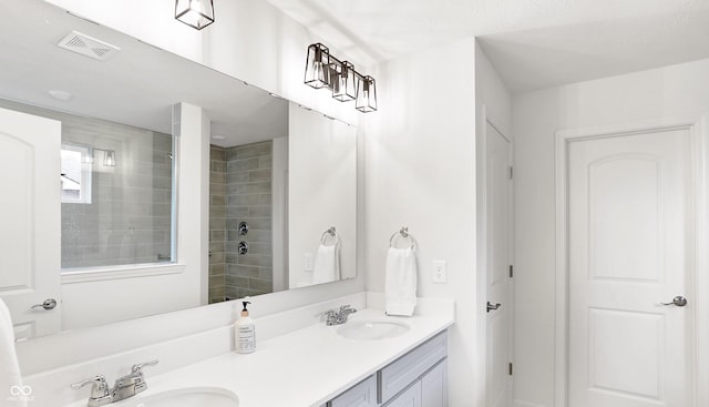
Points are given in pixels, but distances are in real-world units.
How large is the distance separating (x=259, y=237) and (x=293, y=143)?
0.51 metres

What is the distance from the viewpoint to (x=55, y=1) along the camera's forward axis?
1.12 m

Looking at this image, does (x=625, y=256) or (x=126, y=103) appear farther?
(x=625, y=256)

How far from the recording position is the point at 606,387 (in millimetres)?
2711

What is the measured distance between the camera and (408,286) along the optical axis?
220cm

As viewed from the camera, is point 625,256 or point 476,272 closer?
point 476,272

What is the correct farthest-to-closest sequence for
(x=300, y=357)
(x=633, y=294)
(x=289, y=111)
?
(x=633, y=294)
(x=289, y=111)
(x=300, y=357)

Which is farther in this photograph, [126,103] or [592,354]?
[592,354]

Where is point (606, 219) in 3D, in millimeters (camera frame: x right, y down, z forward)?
(1771, 109, 2762)

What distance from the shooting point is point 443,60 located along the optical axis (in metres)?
2.24

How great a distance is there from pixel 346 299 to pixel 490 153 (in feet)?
4.11

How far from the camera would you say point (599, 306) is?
9.06 feet

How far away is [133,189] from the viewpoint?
129 cm

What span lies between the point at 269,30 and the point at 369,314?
5.21ft

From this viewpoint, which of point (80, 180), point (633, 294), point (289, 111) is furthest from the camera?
point (633, 294)

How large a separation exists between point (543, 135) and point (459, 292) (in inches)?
60.0

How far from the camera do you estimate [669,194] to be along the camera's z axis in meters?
2.57

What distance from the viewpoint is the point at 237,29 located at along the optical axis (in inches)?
64.6

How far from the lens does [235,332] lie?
1563 millimetres

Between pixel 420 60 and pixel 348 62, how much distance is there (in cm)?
43

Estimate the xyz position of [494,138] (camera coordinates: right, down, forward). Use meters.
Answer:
(0.91, -0.42, 2.54)

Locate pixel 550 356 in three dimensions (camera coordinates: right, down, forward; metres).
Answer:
(1.42, 1.11, 2.86)

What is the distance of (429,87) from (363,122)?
46 centimetres
